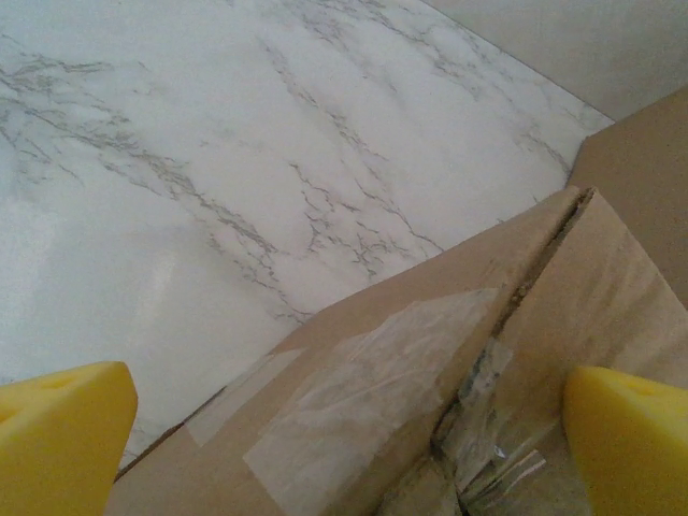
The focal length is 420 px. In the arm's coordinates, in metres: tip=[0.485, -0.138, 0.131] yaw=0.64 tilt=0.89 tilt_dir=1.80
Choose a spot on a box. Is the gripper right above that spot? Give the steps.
Box: at (430, 366)
Going straight down, the gripper lands at: (346, 387)
Error right in the image: about 0.004 m
Error up in the image: about 0.004 m
Image right, in the arm's axes = (cos(yaw), sin(yaw)) = (cos(0.64), sin(0.64)) = (0.802, 0.597)
Image up, in the arm's axes = (-sin(yaw), cos(yaw)) = (-0.597, 0.802)
Move = error right * image right + error up * image up = 0.004 * (0.802, 0.597) + 0.004 * (-0.597, 0.802) = (0.001, 0.006) m
New position = tip + move = (0.485, -0.138) + (0.001, 0.006) = (0.486, -0.132) m
Distance to move = sqrt(0.001^2 + 0.006^2) = 0.006 m
Lined up (within 0.02 m)? 0.006 < 0.02, so yes
